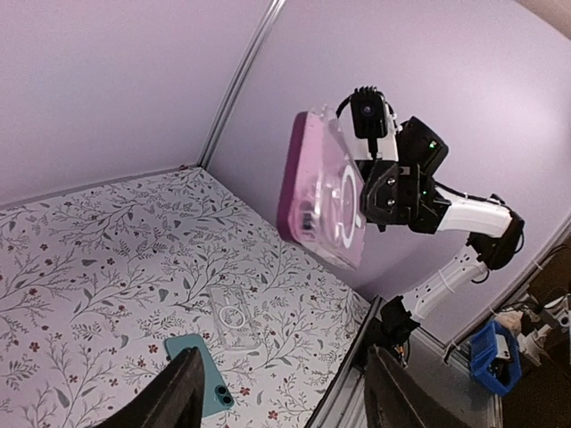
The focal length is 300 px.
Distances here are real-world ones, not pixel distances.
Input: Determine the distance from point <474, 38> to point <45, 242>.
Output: roughly 106.9 cm
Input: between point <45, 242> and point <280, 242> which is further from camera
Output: point <280, 242>
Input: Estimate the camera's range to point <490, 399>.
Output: roughly 65.7 cm
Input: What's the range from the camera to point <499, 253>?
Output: roughly 48.1 cm
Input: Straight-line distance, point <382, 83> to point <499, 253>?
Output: roughly 50.5 cm
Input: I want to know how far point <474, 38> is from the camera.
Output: roughly 57.5 cm
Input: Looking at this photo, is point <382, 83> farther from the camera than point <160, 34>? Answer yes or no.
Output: yes
